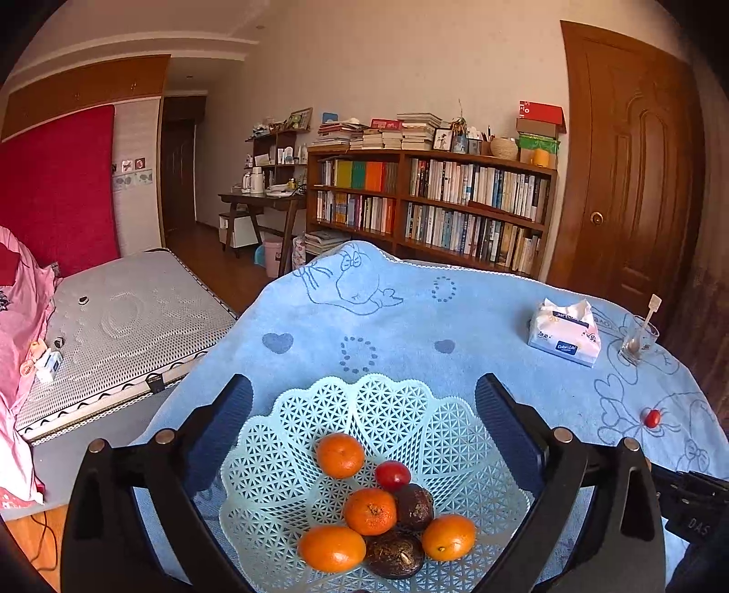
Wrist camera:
In terms of distance to the camera, between the spot at pixel (182, 158) and the spot at pixel (581, 264) the larger belongs to the spot at pixel (182, 158).
Out of the spot at pixel (315, 76) and the spot at pixel (165, 210), closest to the camera is the spot at pixel (315, 76).
The spot at pixel (205, 222) sits 4.36 m from the camera.
From the viewpoint, the spot at pixel (226, 102) is farther than the spot at pixel (377, 538) by approximately 2.89 m.
The actual distance between the spot at pixel (315, 76) and the spot at pixel (377, 538) is close to 2.75 m.
